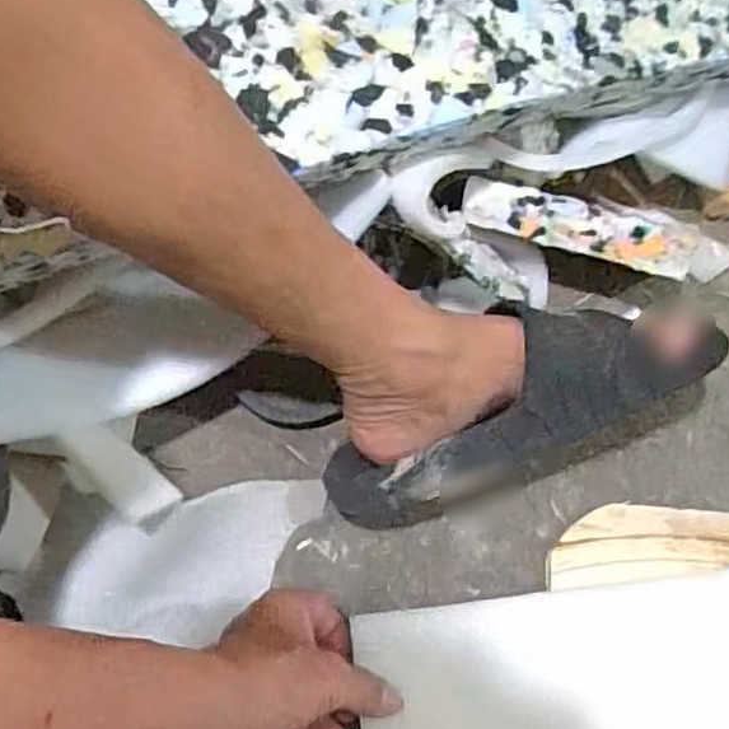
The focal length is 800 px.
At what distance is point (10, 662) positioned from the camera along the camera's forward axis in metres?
0.289

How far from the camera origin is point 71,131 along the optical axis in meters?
0.298

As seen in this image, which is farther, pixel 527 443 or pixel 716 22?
pixel 716 22

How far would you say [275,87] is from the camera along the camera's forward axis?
0.441 m

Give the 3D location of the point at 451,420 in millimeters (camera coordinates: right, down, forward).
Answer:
(54, 35, 497)

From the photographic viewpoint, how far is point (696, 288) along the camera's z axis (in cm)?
61.9

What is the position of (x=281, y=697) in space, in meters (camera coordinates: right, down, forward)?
(-0.038, 0.152, 0.364)

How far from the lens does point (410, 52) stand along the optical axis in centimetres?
46.0

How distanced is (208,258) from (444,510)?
268 mm

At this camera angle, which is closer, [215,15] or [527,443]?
[215,15]

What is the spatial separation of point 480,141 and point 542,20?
3.17 inches

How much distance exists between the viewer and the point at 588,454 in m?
0.567

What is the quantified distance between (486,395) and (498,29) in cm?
22.2

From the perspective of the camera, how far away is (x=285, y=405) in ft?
1.855

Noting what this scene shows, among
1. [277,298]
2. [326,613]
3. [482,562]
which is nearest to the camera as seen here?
[277,298]

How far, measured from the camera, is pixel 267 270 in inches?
15.10

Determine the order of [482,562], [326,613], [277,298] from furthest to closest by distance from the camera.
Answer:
[482,562], [326,613], [277,298]

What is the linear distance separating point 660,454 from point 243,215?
0.366 metres

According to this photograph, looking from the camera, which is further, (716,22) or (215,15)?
(716,22)

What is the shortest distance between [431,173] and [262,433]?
220 mm

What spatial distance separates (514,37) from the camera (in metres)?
0.486

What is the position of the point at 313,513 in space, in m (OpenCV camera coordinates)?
(-0.035, 0.102, 0.546)

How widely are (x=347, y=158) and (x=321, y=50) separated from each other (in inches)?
2.40
